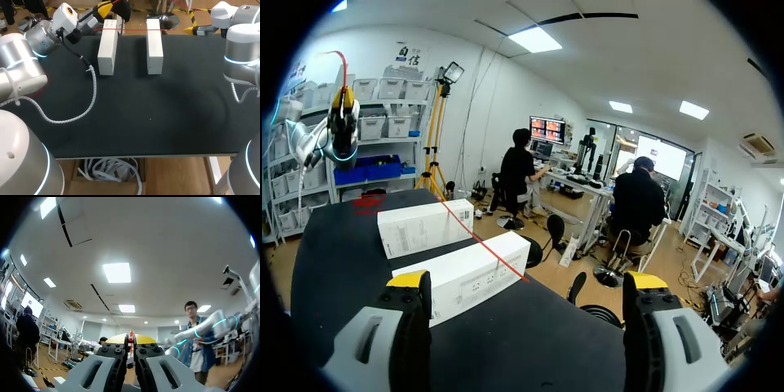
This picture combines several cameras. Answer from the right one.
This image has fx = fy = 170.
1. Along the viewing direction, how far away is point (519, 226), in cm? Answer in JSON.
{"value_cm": 219.2}
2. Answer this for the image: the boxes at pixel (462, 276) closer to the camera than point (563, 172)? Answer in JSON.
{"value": true}
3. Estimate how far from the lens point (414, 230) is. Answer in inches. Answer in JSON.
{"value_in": 14.3}
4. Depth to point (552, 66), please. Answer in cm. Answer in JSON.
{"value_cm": 253.0}
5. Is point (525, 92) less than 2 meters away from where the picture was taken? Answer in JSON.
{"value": false}
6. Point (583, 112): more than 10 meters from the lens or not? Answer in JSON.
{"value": false}
